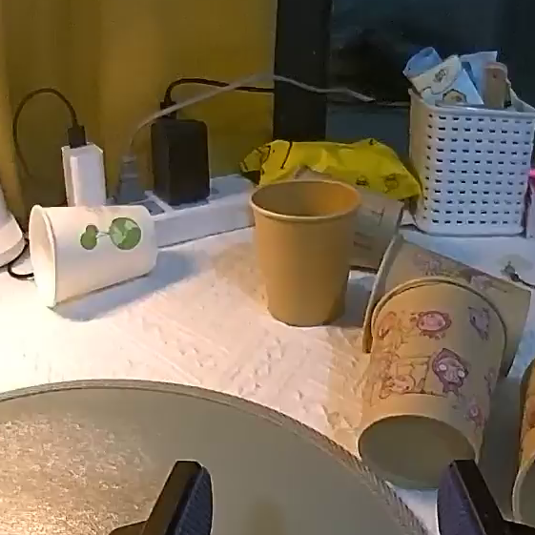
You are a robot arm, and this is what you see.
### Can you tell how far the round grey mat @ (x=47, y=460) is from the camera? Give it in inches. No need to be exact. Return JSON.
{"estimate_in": 10}

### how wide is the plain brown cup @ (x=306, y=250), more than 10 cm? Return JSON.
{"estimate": false}

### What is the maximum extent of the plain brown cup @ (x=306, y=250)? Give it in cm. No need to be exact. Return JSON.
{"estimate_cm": 10}

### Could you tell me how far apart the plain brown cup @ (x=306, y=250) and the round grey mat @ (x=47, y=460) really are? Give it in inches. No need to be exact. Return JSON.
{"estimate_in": 7}

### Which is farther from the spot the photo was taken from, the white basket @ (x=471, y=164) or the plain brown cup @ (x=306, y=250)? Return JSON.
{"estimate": "white basket"}

